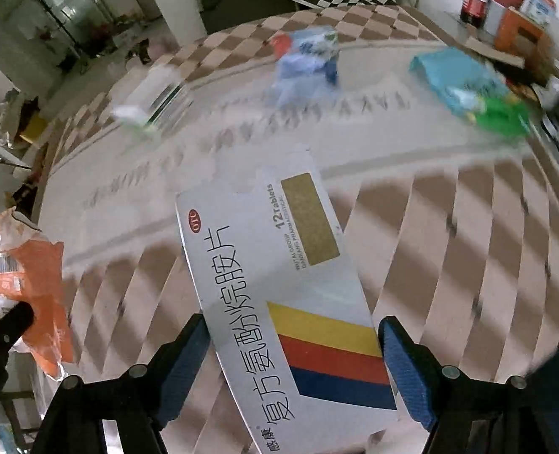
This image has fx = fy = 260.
### Tell me the distance from the viewpoint to the point at (473, 278). I need it in centimetres. A rough figure will do.
Depth: 18 centimeters.

### How far away from the viewer does the point at (323, 351) sit in centimetres? A rough figure will do.
Somewhere near 11 centimeters.

### What is the depth value of the point at (304, 279) in centimetres? A rough figure will do.
About 12 centimeters from the camera.

### Need depth of the point at (494, 179) from the camera. I need it in centimetres. A rough figure will do.
21 centimeters.

### For this image, determine the depth of the point at (268, 151). I need it in centimetres. A rough figure will do.
Roughly 26 centimeters from the viewpoint.

### The point at (456, 60) — depth in centimetres? A rough figure will do.
That's 25 centimeters.

### Estimate the distance between the camera and the point at (461, 161). I need it in centimetres. A rough figure will do.
I'd estimate 22 centimeters.

